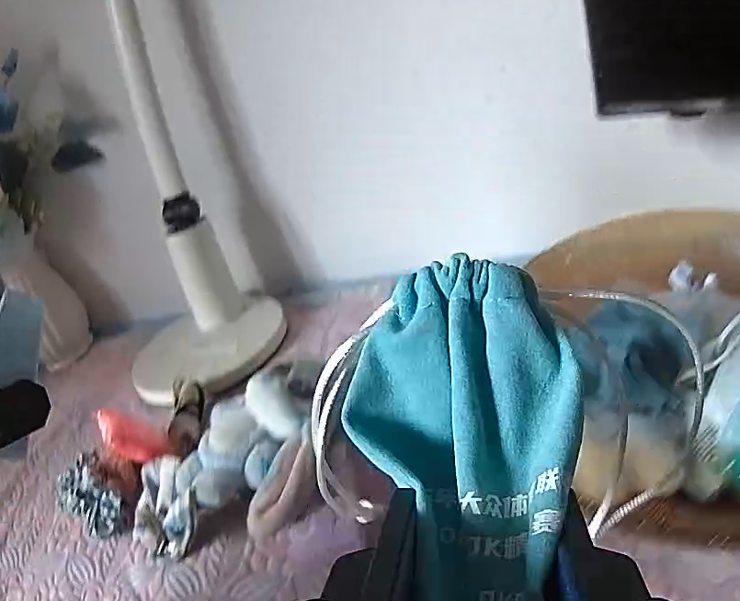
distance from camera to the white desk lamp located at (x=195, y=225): 19.9 inches
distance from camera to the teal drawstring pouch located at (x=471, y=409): 4.3 inches
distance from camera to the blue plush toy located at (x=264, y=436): 13.9 inches
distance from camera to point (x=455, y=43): 17.5 inches
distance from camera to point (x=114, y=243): 24.3 inches
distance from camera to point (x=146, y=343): 23.5 inches
